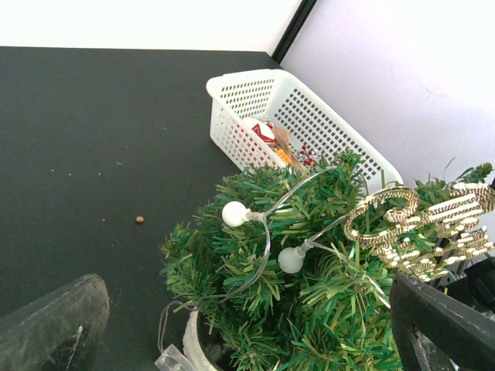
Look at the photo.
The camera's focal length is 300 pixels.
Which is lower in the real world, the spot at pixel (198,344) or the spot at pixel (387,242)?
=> spot at pixel (198,344)
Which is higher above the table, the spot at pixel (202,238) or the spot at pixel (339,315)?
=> spot at pixel (339,315)
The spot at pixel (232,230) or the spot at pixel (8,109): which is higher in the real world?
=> spot at pixel (232,230)
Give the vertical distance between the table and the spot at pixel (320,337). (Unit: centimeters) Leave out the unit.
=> 22.6
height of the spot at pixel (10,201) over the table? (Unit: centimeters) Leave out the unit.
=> 0.0
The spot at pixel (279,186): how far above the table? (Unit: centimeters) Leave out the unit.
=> 24.9
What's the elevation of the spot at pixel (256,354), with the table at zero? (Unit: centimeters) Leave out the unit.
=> 19.2
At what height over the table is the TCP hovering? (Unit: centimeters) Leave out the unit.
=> 27.6
